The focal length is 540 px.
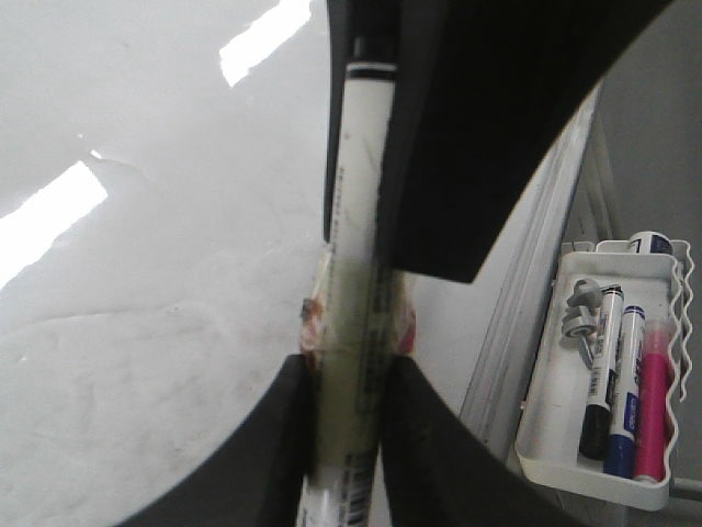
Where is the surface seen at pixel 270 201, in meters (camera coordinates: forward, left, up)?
(0.230, 0.035, 0.017)

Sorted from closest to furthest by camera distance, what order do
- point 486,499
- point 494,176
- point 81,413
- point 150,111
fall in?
point 486,499, point 494,176, point 81,413, point 150,111

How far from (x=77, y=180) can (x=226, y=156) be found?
0.059m

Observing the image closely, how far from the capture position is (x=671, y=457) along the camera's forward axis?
0.324 metres

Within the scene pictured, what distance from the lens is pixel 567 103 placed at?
0.084 metres

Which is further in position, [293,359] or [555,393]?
[555,393]

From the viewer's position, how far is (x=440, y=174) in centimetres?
8.7

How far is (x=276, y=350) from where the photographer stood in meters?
0.193

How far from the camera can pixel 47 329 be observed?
16.9 centimetres

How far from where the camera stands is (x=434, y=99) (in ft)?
0.263

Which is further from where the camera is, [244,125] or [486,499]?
[244,125]

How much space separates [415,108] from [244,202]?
6.01 inches

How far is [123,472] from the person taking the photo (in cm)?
15.4

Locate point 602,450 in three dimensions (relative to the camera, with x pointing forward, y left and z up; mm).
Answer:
(344, -158, -132)

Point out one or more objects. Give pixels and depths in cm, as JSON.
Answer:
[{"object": "white tray", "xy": [548, 439], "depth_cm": 36.8}]

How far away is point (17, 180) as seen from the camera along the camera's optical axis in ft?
0.625

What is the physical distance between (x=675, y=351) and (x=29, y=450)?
408 millimetres

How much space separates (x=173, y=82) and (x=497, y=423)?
0.199m
